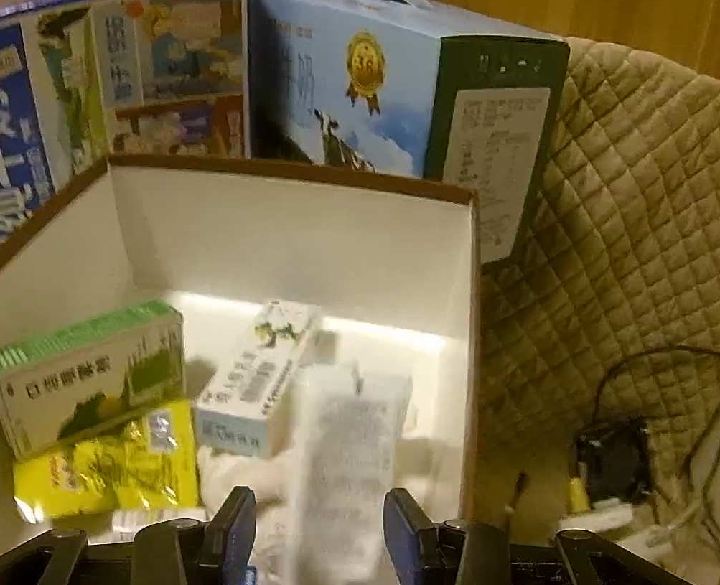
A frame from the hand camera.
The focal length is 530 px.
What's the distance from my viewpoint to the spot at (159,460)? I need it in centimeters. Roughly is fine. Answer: 27cm
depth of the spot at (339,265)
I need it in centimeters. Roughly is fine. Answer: 36cm
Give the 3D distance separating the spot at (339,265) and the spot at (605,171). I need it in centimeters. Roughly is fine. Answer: 30cm
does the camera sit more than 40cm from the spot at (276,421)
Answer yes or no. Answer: no
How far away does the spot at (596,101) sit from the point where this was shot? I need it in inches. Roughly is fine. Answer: 18in
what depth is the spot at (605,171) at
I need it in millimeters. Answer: 482mm
